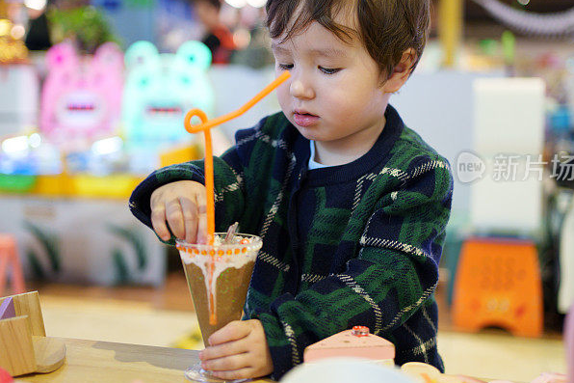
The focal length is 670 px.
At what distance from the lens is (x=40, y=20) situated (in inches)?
162

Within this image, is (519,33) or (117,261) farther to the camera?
(519,33)

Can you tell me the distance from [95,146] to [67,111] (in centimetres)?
31

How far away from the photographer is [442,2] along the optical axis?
8.62m

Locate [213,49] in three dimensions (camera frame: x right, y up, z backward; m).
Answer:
(-0.55, 1.06, -4.98)

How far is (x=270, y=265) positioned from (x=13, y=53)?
3602 millimetres

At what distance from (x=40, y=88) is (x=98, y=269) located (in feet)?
4.01

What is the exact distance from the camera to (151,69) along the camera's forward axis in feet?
11.9

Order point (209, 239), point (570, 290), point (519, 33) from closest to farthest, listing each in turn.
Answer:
point (209, 239) < point (570, 290) < point (519, 33)

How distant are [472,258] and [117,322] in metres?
1.64

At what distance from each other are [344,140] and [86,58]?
10.3ft

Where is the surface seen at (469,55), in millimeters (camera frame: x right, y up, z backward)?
(2394, 1781, -8722)

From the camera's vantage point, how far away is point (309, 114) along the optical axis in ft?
2.80

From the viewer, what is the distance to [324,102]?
836mm

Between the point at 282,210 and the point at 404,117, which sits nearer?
the point at 282,210

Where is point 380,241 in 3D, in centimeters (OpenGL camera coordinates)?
(12, -6, -84)

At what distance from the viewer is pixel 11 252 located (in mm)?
2904

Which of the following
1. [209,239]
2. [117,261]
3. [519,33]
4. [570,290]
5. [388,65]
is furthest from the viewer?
[519,33]

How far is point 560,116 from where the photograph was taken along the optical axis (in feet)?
10.4

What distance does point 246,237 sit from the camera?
0.78m

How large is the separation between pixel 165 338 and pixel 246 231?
6.44ft

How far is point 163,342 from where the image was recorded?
276 centimetres

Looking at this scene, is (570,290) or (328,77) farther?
(570,290)
